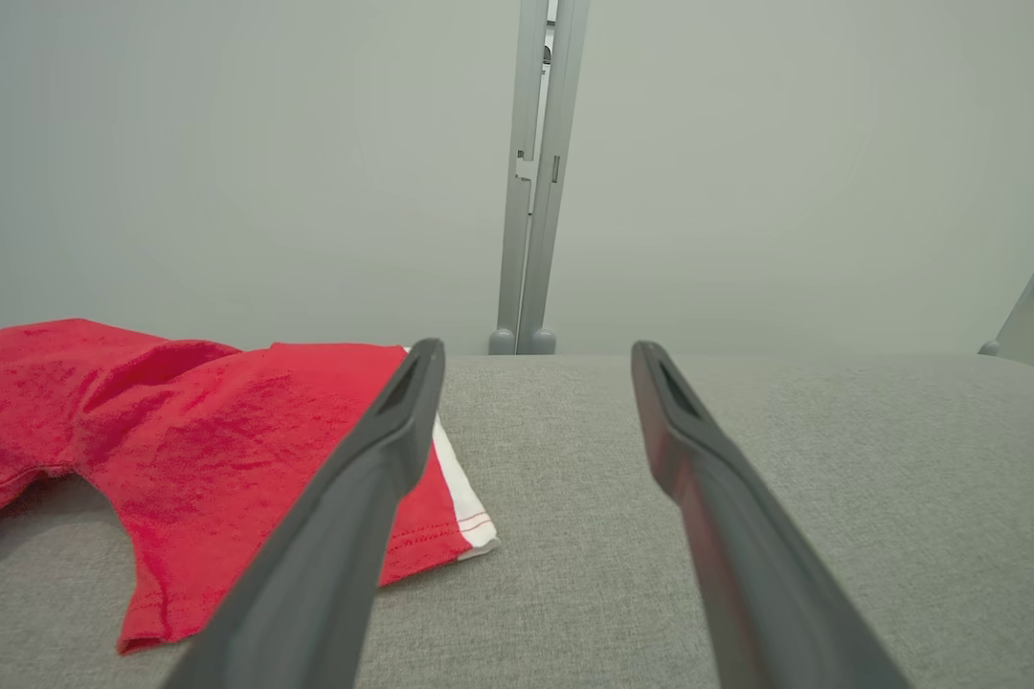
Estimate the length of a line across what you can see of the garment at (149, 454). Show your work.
Actual size ≈ 14.4 cm
Endpoints: (133, 649), (160, 338)
Size in the image = sqrt((160 - 133)^2 + (649 - 338)^2) = 312 px
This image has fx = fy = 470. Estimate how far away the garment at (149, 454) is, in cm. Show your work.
Depth = focal length * actual size / size in the image = 470 * 14.4 / 312 = 21.7 cm
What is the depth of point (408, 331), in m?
0.71
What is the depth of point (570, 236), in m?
0.68
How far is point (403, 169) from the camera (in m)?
0.60
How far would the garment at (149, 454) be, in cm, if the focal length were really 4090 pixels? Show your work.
Depth = focal length * actual size / size in the image = 4090 * 14.4 / 312 = 188.8 cm
